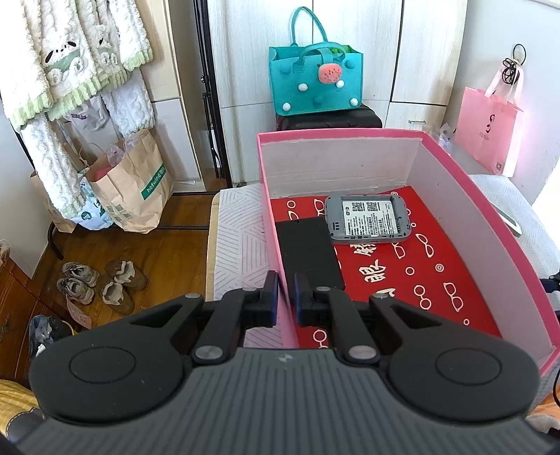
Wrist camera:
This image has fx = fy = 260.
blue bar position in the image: Not visible.
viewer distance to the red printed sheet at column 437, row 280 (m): 0.230
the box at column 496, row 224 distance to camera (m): 0.186
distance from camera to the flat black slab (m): 0.257
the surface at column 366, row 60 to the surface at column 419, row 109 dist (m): 0.379
